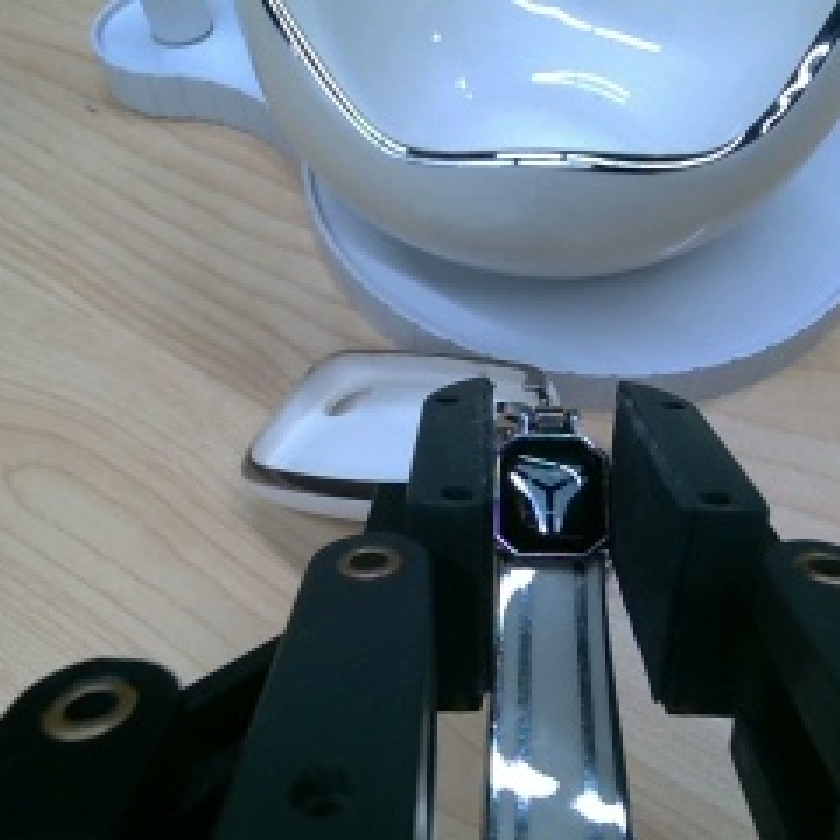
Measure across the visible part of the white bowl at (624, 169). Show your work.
Real size ≈ 10.6 cm
Opposite edges: (288, 138), (820, 138)
Size in the image = 820 − 288 = 532 px
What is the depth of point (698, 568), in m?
0.076
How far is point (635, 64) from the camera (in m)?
0.206
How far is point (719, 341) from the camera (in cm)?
18.6
